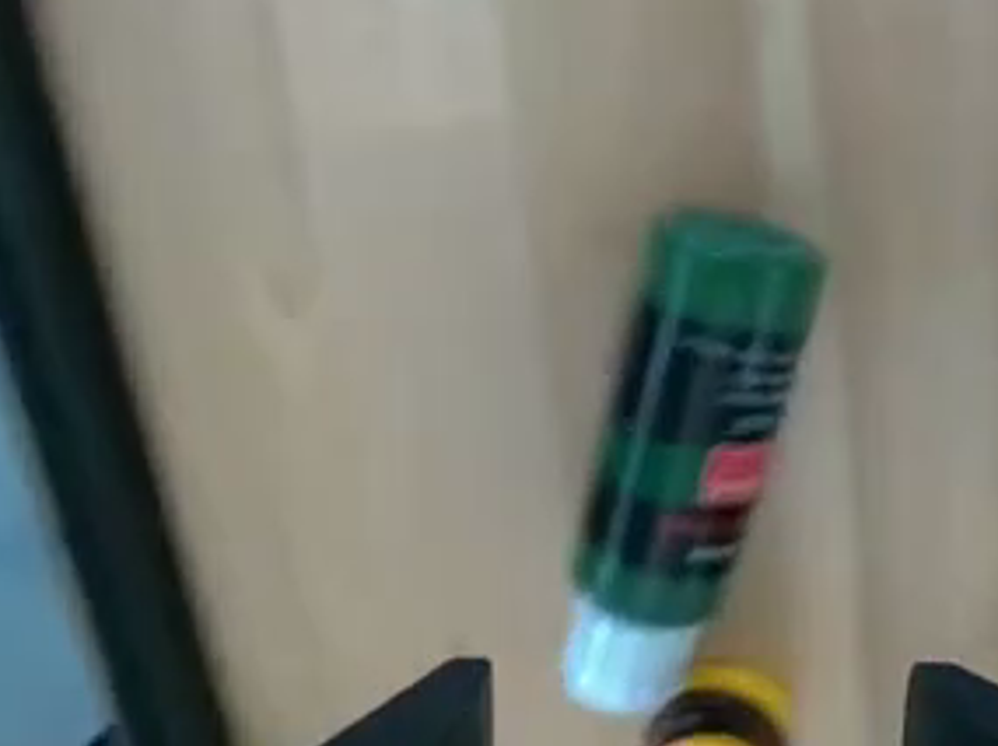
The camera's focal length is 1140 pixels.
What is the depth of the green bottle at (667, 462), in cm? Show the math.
Real size: about 3.1 cm
Edge pixels: (601, 446), (761, 486)
Size in the image = sqrt((761 - 601)^2 + (486 - 446)^2) = 165 px
Depth = focal length * real size / size in the image = 1140 * 3.1 / 165 = 21.4 cm
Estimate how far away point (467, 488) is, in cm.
25.5
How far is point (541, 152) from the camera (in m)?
0.22
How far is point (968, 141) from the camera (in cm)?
20.6
